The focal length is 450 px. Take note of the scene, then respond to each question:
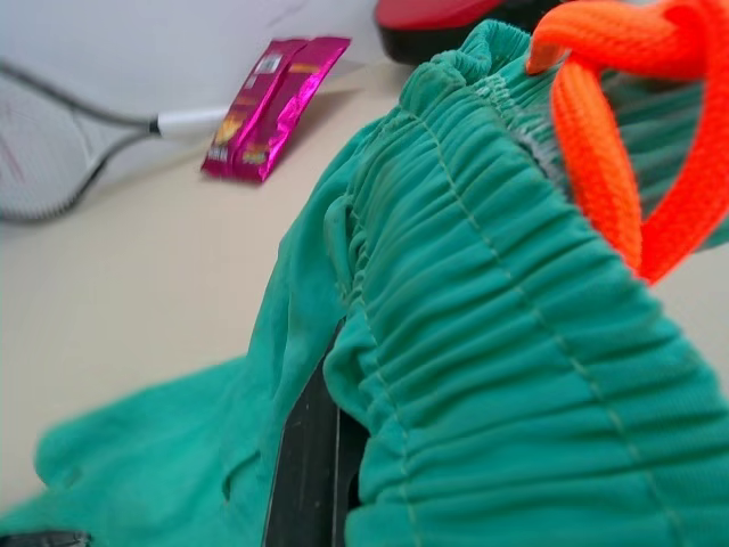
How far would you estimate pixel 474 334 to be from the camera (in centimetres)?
6.1

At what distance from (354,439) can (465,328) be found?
0.022 meters

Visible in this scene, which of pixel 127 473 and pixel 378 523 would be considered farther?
pixel 127 473

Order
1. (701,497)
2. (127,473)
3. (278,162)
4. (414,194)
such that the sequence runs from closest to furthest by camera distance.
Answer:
(701,497) < (414,194) < (127,473) < (278,162)

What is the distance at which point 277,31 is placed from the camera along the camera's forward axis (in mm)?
626

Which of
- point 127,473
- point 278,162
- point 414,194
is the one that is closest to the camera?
point 414,194

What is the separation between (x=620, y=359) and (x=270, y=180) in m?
0.460

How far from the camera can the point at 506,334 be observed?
60 millimetres

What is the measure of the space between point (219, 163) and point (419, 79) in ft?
1.691

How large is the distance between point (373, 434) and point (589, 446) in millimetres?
27

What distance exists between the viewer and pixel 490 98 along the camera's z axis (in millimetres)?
77

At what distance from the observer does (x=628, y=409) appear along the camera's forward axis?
0.052 meters

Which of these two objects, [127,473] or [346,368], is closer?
[346,368]

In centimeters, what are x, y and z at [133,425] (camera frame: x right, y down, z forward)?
(-13.0, 8.8, 25.0)

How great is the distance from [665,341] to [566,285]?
1.2cm

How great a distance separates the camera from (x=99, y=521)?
23.1cm

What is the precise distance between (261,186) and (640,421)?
466 millimetres

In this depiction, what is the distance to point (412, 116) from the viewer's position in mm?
79

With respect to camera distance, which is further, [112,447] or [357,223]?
[112,447]

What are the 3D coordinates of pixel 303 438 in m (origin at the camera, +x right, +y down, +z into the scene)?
(-0.009, 0.024, 0.064)

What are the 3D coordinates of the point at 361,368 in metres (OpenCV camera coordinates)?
(0.000, 0.014, 0.064)

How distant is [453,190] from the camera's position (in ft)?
0.218

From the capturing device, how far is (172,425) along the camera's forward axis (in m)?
0.242
